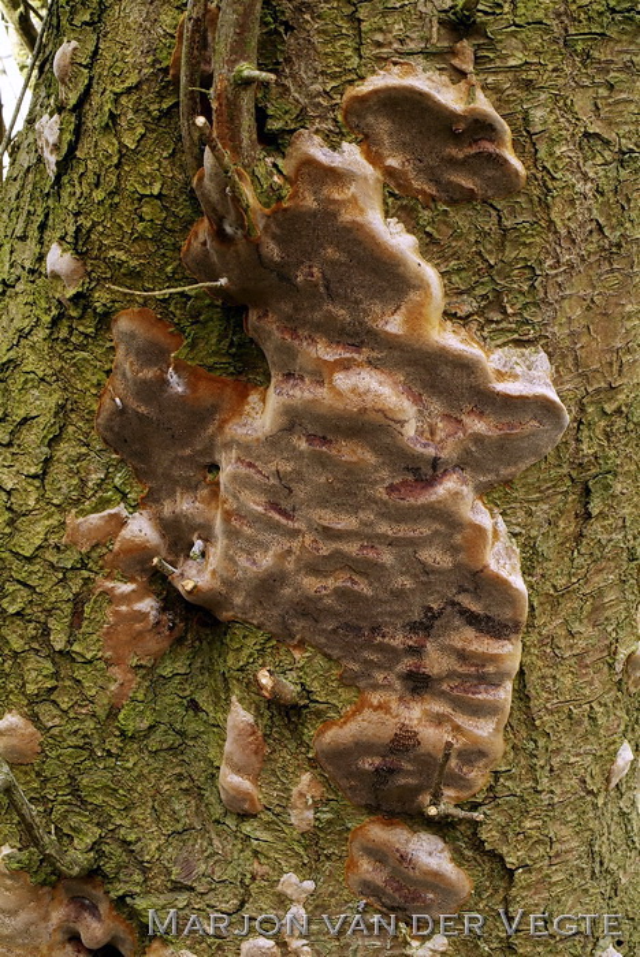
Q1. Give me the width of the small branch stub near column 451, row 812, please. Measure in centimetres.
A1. It measures about 0.5 centimetres.

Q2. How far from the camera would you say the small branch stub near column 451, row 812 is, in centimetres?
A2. Roughly 41.2 centimetres from the viewpoint.

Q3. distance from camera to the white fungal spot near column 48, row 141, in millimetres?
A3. Roughly 437 millimetres.

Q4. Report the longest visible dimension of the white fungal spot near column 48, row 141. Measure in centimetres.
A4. I'd put the white fungal spot near column 48, row 141 at 2.3 centimetres.

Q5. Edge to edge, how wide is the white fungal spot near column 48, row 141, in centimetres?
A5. Best guess: 0.8 centimetres.

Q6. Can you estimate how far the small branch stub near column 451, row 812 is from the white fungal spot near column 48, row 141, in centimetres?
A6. Somewhere around 26.9 centimetres.

